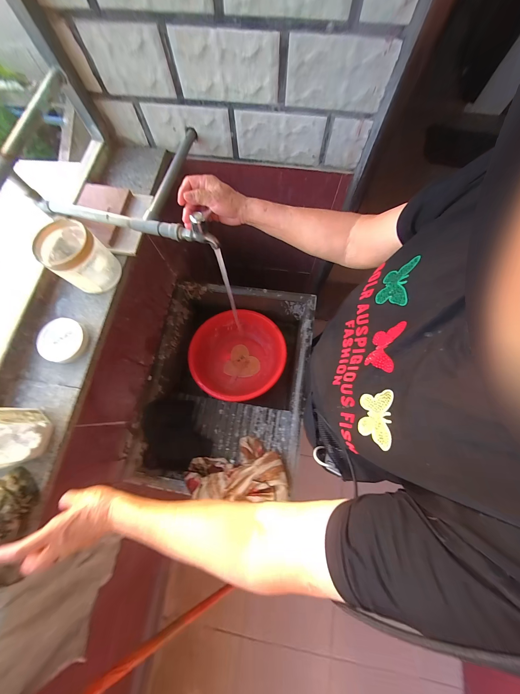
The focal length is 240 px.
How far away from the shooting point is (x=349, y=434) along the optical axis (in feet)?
0.87

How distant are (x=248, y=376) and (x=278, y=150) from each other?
2.076ft

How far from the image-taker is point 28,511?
0.39 m

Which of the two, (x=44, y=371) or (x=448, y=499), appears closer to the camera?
(x=448, y=499)

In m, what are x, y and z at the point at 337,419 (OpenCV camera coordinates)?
(0.097, 0.090, 0.293)

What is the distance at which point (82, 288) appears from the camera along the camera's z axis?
483 mm

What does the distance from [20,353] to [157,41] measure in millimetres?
659

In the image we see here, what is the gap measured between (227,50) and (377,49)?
0.26m

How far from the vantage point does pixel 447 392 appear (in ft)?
0.58

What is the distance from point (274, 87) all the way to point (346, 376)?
1.885ft

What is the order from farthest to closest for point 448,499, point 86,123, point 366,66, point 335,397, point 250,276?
1. point 250,276
2. point 86,123
3. point 366,66
4. point 335,397
5. point 448,499

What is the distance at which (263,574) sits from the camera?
0.23 meters

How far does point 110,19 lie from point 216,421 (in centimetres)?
88.4

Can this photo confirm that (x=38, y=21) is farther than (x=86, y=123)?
No

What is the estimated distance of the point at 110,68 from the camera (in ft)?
1.67

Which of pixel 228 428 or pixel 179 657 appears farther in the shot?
pixel 179 657

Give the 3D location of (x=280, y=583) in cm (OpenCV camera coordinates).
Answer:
(1.9, 22.4, 22.3)

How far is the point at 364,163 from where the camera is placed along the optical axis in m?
0.56

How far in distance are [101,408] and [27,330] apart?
0.688 feet

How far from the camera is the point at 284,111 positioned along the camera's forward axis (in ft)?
1.62

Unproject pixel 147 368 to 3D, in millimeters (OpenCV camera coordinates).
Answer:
(-322, 60, 672)

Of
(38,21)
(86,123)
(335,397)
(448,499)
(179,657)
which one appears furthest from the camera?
(179,657)

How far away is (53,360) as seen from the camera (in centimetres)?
45.3
